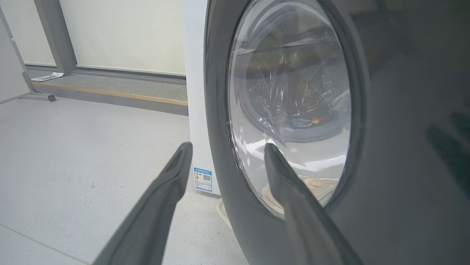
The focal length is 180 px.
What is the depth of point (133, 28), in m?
1.32
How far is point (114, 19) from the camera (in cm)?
129.6
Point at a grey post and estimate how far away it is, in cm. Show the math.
Position in the image: (55, 36)
Opposite edges: (46, 39), (67, 32)
Size in pixels = sqrt((67 - 46)**2 + (39 - 32)**2) = 22 px
Real size ~ 16.3 cm
Distance from the camera = focal length * real size / size in pixels = 180 * 16.3 / 22 = 133.4 cm
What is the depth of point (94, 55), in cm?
149.9
